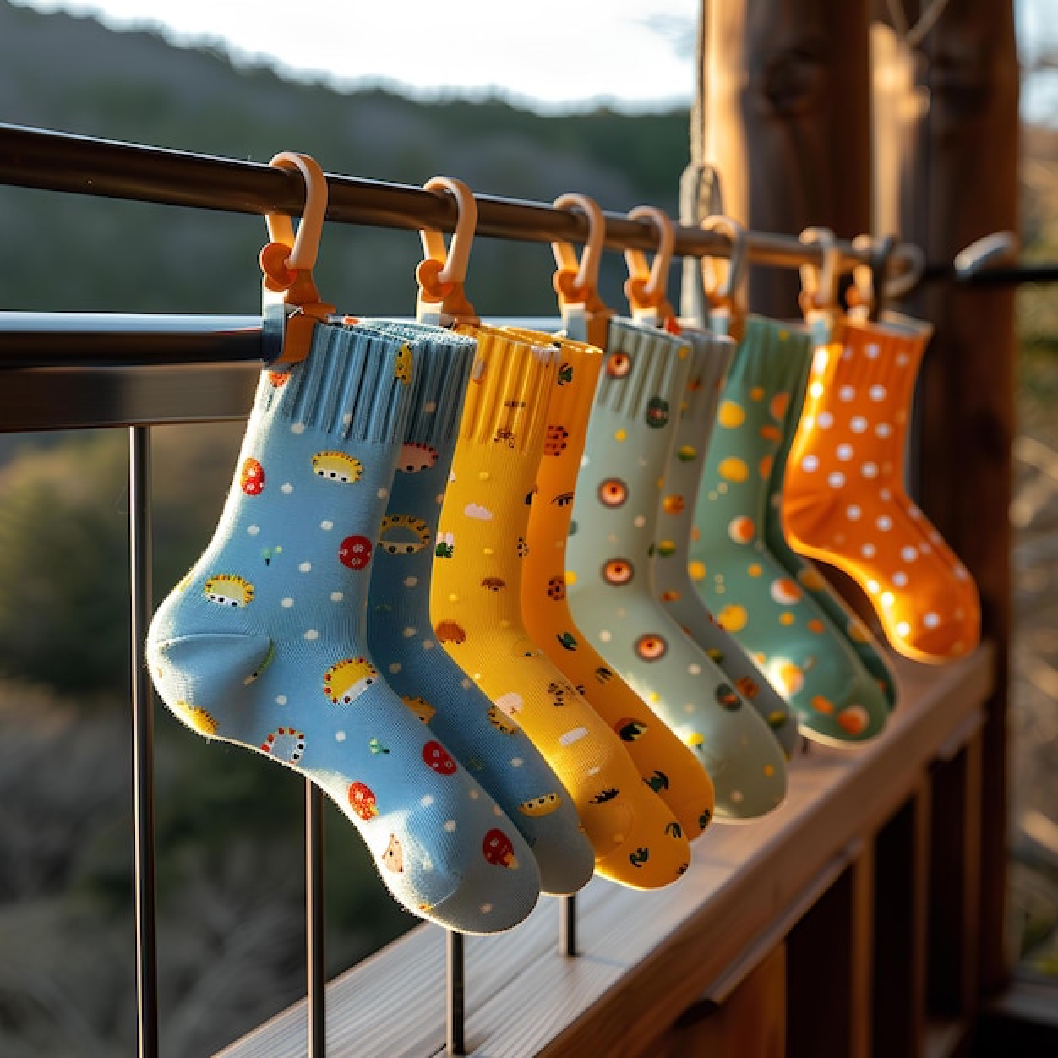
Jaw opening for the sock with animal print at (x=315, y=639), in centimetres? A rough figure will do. Maybe 6 centimetres.
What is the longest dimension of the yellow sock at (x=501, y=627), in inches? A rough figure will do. Somewhere around 7 inches.
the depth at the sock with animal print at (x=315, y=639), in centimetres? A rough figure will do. 62 centimetres or so.
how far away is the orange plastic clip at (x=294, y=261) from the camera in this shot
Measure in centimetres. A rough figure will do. 61 centimetres or so.
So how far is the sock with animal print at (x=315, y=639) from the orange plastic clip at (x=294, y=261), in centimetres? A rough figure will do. They're about 11 centimetres apart.
